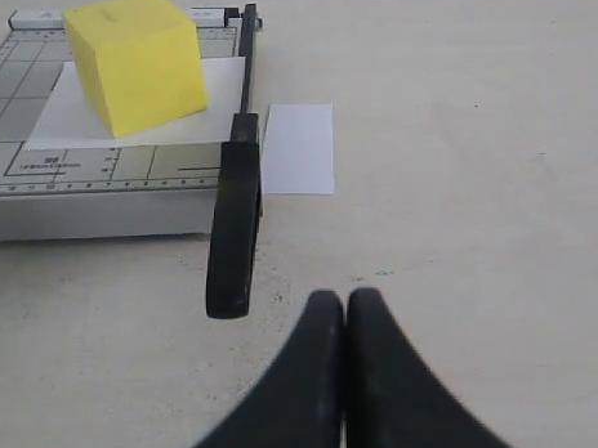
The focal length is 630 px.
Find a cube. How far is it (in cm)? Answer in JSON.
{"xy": [134, 44], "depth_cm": 36.0}
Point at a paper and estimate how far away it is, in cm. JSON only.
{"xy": [68, 124], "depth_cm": 39.8}
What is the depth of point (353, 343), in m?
0.096
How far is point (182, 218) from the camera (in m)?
0.360
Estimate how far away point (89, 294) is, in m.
0.339
